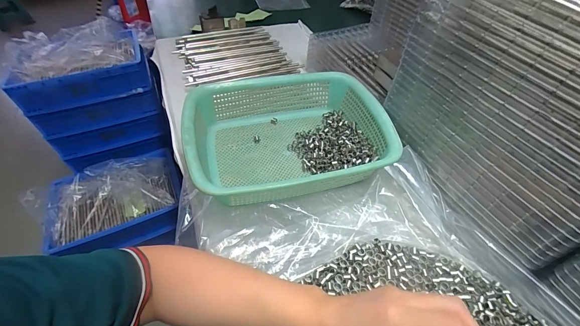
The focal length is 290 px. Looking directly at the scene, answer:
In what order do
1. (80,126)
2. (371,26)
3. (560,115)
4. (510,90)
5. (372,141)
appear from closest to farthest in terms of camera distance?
(560,115), (510,90), (372,141), (371,26), (80,126)

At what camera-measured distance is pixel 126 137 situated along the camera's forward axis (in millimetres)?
1137

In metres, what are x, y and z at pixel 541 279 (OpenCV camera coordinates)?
(0.273, 0.127, 0.310)

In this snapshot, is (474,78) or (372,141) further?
(372,141)

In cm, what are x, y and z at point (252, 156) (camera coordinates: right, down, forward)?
(-6.3, -1.1, 47.8)

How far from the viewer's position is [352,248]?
0.363 m

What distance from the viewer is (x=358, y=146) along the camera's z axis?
470 millimetres

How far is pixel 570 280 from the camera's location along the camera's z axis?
0.926ft

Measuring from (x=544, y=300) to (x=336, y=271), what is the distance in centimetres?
22.1

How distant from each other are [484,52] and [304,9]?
0.820 metres

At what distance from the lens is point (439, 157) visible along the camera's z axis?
0.385m

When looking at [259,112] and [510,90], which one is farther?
[259,112]

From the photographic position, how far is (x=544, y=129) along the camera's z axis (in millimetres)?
266

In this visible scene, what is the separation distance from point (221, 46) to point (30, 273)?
609 mm

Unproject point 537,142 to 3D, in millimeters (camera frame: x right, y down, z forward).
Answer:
(239, -20, 275)

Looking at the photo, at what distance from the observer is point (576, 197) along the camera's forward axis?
26.2 cm

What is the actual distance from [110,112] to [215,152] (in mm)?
786

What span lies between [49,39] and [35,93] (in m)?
0.223

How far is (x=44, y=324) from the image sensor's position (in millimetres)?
198

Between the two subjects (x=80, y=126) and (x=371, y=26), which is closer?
(x=371, y=26)

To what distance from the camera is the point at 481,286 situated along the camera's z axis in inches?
13.05

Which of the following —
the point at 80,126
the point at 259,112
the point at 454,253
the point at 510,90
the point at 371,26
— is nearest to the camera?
the point at 510,90

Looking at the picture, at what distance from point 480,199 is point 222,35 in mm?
676
